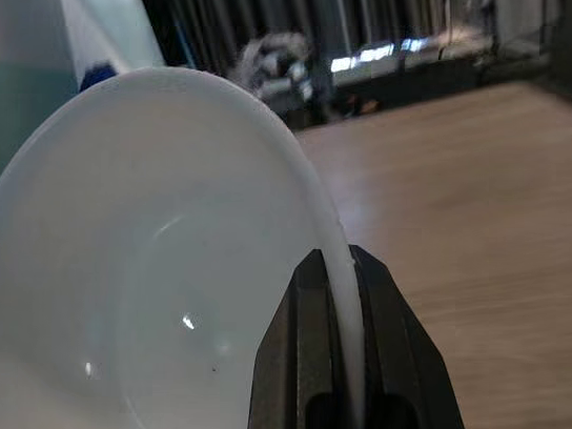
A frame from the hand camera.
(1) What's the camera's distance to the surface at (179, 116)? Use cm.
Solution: roughly 12.3 cm
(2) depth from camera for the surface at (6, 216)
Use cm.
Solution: roughly 14.3 cm
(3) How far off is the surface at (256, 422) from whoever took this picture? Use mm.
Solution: roughly 65 mm
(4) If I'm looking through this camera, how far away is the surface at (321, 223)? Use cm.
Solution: roughly 8.2 cm
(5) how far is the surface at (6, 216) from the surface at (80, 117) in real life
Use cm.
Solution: roughly 4.5 cm
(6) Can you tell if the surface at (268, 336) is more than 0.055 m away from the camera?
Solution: yes
